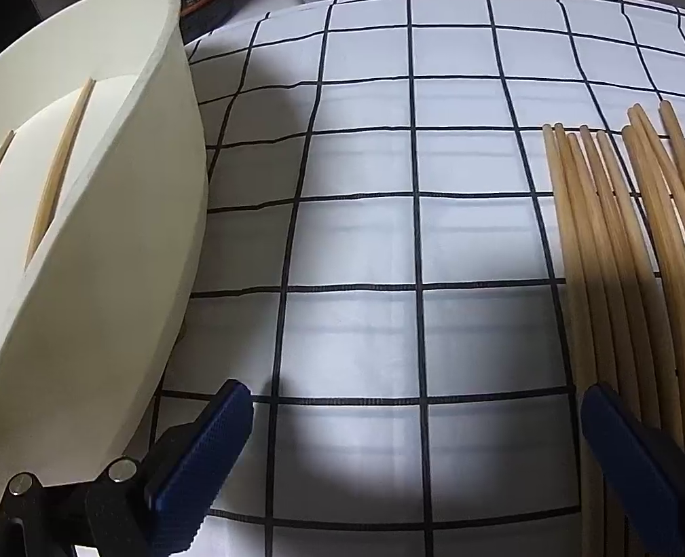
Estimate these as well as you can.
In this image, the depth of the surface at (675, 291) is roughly 5 inches.
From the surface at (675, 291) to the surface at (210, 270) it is 7 inches.
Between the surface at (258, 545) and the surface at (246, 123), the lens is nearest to the surface at (258, 545).
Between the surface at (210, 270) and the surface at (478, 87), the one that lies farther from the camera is the surface at (478, 87).
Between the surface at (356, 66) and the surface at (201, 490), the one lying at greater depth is the surface at (356, 66).
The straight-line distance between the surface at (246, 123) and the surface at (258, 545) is 7 inches.
